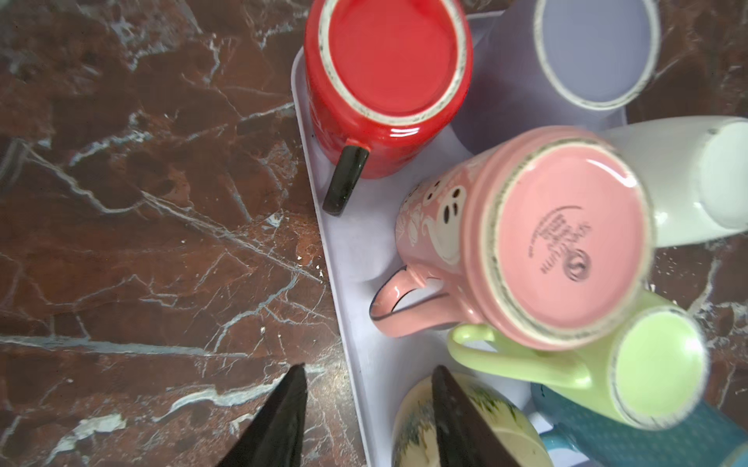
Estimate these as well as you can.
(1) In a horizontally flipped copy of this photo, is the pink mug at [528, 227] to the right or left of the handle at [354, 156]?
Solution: left
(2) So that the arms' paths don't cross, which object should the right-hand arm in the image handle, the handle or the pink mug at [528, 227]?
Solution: the pink mug
